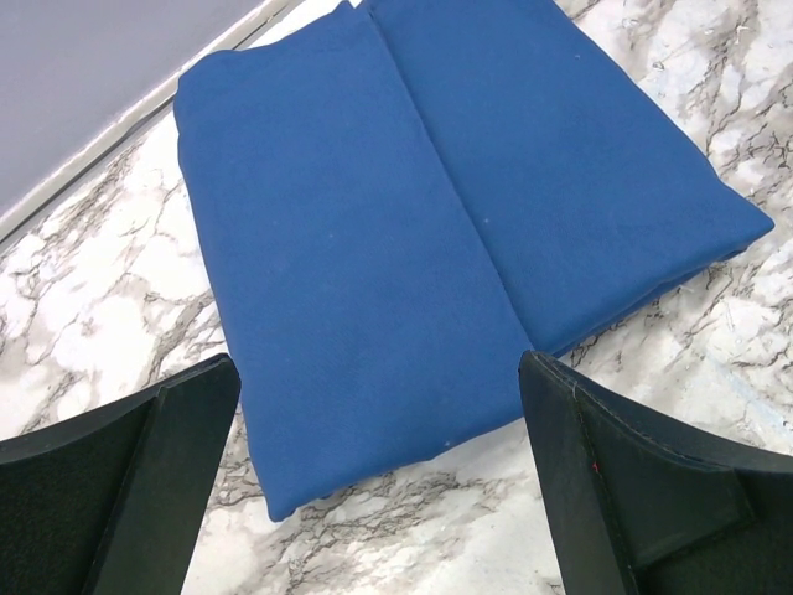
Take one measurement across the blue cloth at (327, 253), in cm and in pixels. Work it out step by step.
True span ≈ 15.8 cm
Endpoints: (216, 299), (457, 200)
Span in the image = sqrt((457 - 216)^2 + (299 - 200)^2) = 261 px
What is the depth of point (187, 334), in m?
0.36
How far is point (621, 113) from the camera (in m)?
0.26
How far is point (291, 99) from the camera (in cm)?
30.5
